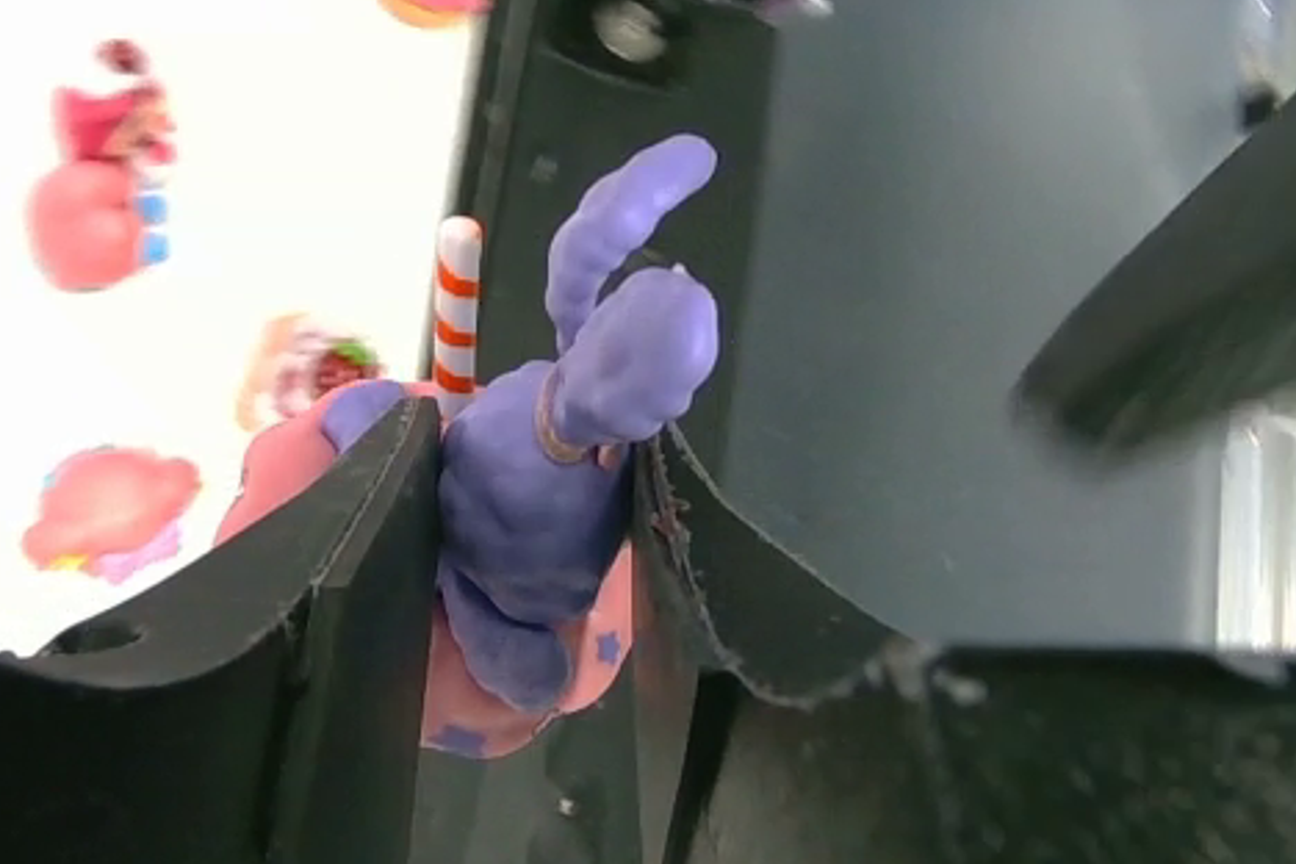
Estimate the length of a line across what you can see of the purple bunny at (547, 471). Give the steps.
Physical size ≈ 6.9 cm
Edges: (464, 655), (697, 140)
Size in the image = sqrt((697 - 464)^2 + (655 - 140)^2) = 565 px
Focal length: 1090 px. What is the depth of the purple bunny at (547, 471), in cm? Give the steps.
Depth = focal length * physical size / size in the image = 1090 * 6.9 / 565 = 13.3 cm
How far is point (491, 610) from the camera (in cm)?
13.6
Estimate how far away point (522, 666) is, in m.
0.133
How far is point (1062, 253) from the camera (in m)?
0.626
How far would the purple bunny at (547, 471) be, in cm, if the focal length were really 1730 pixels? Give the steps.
Depth = focal length * physical size / size in the image = 1730 * 6.9 / 565 = 21.1 cm
